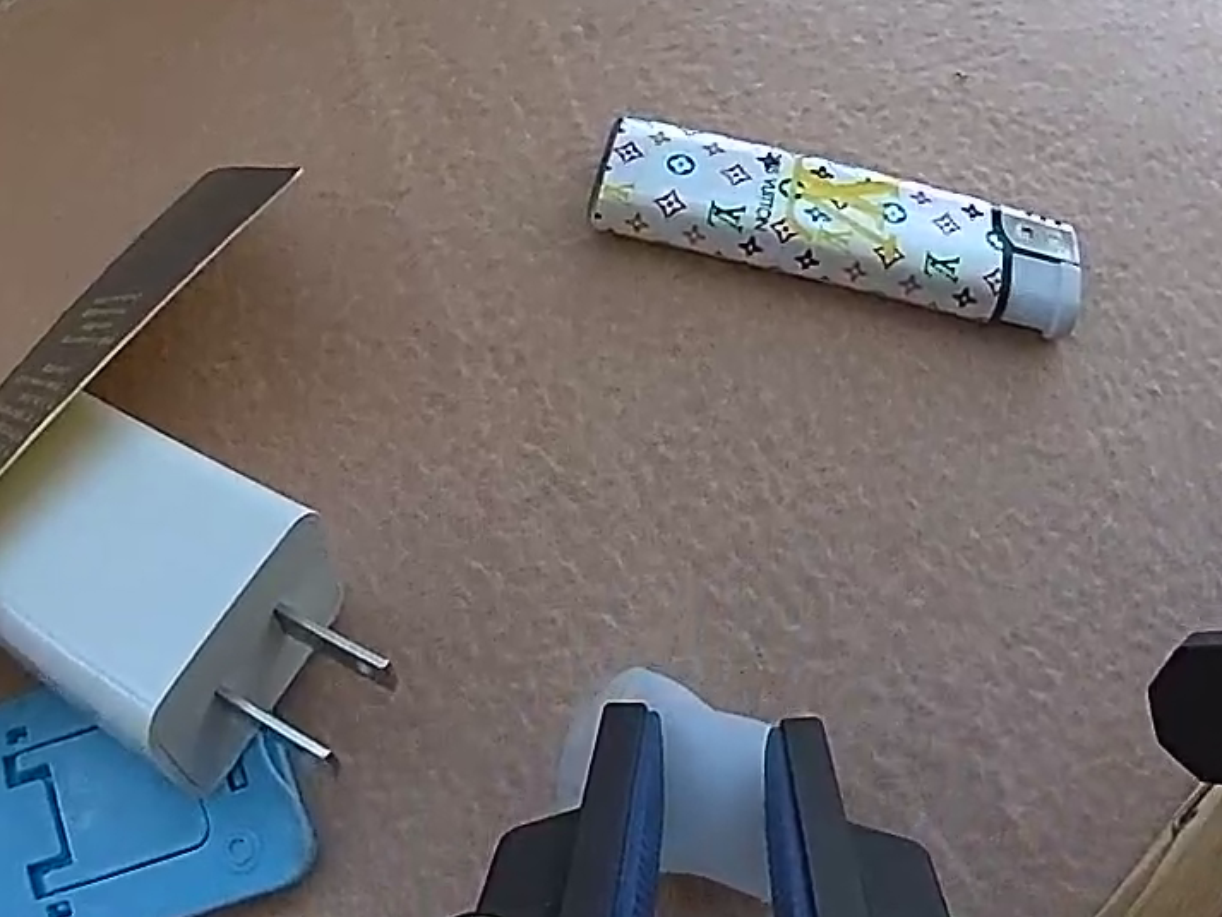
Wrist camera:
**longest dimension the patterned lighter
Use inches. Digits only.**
3.2

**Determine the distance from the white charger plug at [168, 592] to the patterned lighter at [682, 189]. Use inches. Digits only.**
3.8

